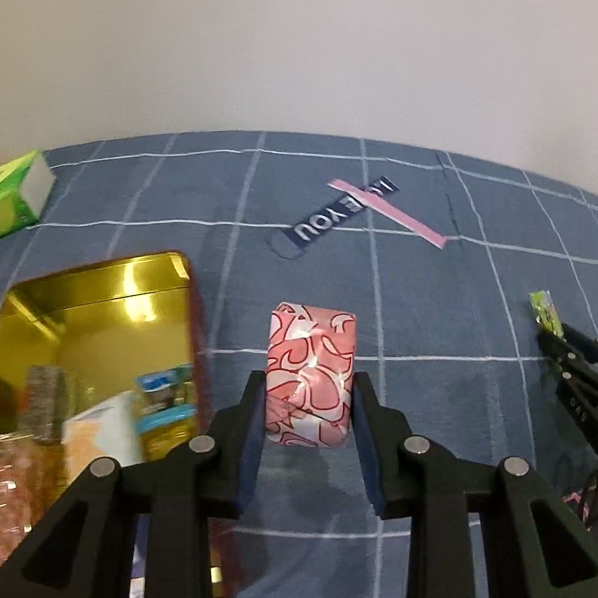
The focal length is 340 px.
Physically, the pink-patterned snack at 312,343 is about 5.0 cm in length.
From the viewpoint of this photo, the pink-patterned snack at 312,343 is 11.6 cm away.
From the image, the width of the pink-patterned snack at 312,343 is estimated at 3.0 cm.
